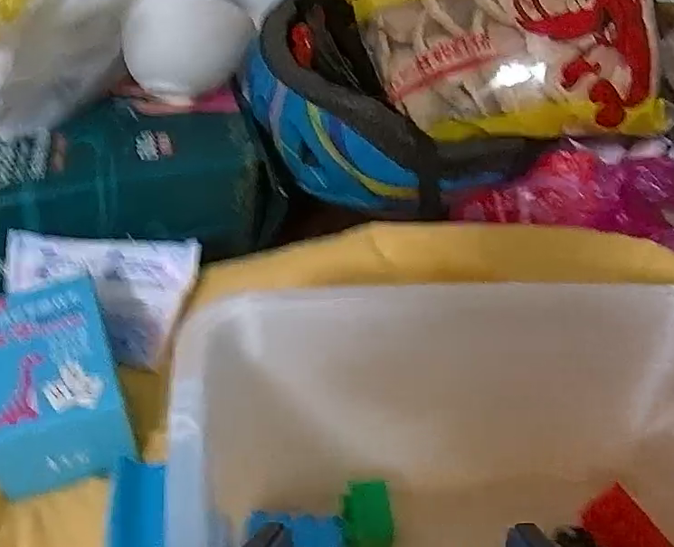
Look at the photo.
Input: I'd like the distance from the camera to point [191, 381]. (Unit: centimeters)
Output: Roughly 22.4 centimeters.
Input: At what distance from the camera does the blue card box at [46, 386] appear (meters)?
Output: The depth is 0.304 meters.
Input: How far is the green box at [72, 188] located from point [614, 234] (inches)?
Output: 13.5 inches or so.
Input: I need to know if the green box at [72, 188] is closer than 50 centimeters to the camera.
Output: yes
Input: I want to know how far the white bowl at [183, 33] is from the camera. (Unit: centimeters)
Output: I'd estimate 42.7 centimeters.
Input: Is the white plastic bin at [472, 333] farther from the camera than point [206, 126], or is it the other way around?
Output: Point [206, 126] is further.
